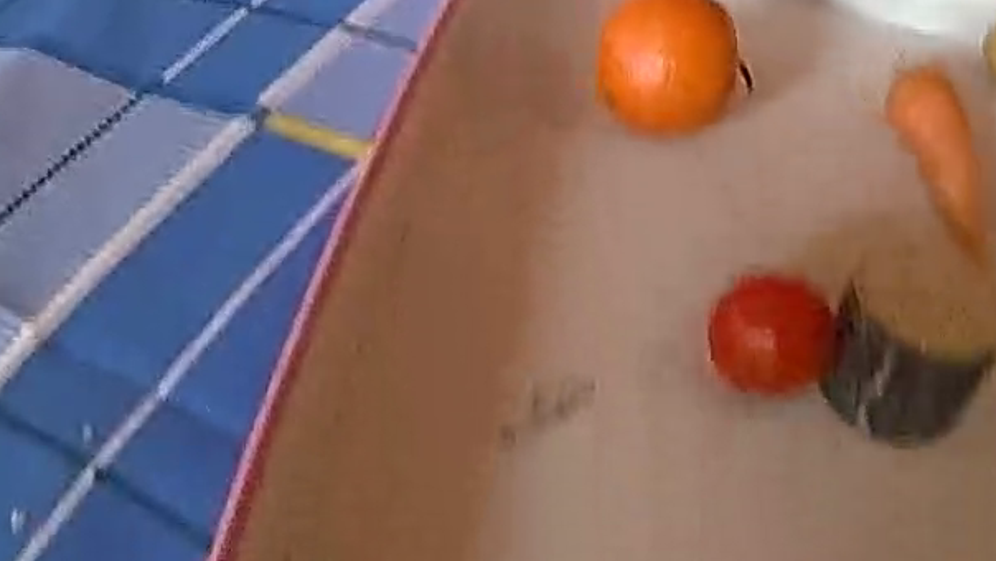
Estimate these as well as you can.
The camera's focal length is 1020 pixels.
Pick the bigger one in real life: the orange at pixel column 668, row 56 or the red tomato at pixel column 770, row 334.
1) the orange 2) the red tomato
1) the orange
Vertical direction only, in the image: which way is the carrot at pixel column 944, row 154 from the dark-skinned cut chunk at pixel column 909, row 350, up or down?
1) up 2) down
1) up
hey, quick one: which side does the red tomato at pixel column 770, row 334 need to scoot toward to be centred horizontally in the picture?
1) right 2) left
2) left
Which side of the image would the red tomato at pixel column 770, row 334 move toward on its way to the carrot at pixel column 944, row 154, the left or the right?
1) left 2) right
2) right
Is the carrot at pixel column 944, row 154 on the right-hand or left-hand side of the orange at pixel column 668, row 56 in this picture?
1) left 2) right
2) right
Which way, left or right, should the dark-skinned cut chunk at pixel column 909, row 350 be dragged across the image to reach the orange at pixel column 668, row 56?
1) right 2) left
2) left
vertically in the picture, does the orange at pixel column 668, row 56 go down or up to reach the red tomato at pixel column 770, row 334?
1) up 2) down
2) down
